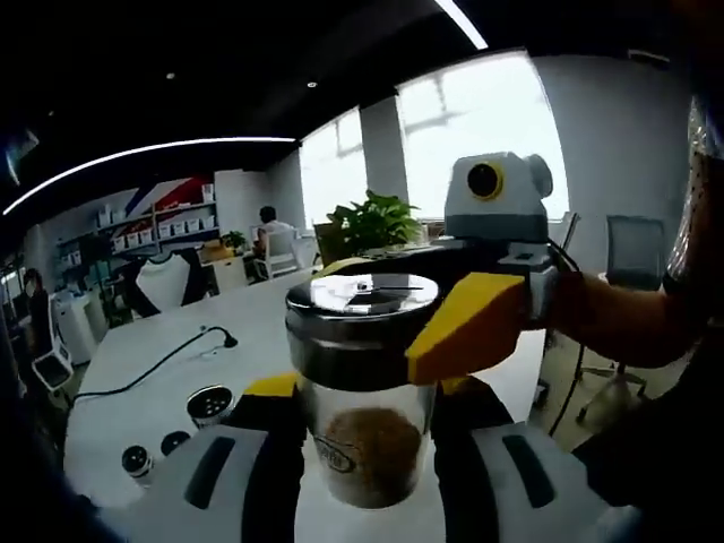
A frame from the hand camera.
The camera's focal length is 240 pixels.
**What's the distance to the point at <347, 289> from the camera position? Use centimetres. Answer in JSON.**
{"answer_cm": 8}

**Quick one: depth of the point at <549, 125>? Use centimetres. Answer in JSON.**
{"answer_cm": 142}

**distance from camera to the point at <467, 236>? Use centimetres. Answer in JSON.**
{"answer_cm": 16}

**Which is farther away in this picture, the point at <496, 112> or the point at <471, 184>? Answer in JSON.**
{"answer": "point at <496, 112>"}

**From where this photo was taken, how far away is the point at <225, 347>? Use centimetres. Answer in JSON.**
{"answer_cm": 50}

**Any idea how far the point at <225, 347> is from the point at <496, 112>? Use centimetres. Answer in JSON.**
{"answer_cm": 270}

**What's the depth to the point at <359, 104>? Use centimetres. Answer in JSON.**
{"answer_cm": 275}

